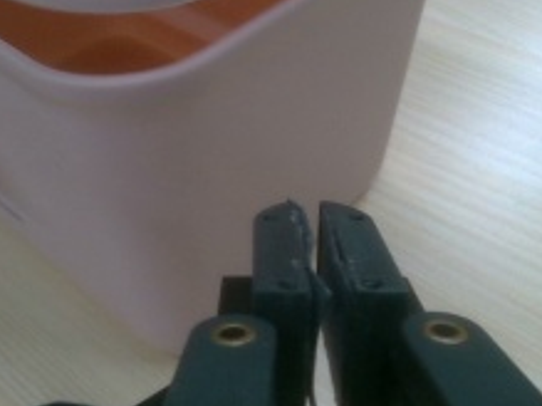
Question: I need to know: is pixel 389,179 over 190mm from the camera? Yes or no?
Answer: Yes.

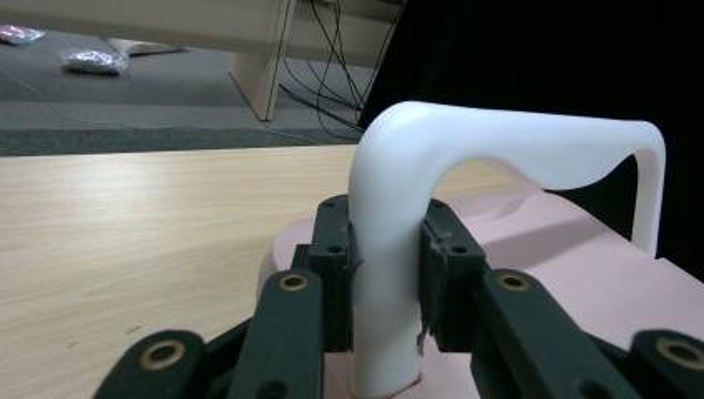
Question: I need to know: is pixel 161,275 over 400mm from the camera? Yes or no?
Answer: No.

